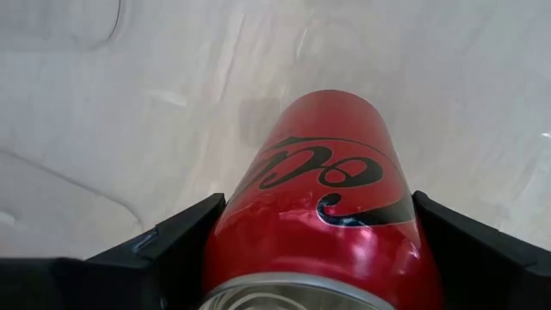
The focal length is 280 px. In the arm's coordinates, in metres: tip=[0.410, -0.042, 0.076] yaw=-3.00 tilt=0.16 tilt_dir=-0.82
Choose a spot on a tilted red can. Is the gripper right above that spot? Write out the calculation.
Tilted red can: at (323, 207)
Going straight down, the gripper lands at: (303, 206)
Error right in the image ≈ 0.004 m
Error up in the image ≈ 0.017 m
Image right, in the arm's axes = (cos(yaw), sin(yaw)) = (cos(-3.00), sin(-3.00)) = (-0.990, -0.141)
Image up, in the arm's axes = (-sin(yaw), cos(yaw)) = (0.141, -0.990)
Move = error right × image right + error up × image up = 0.004 × (-0.990, -0.141) + 0.017 × (0.141, -0.990) = (-0.002, -0.017) m
Target = tip + move = (0.410, -0.042) + (-0.002, -0.017) = (0.408, -0.059) m
Distance to move = √((-0.002)² + (-0.017)²) = 0.017 m
Lined up (within 0.02 m)? 0.017 < 0.02, so yes
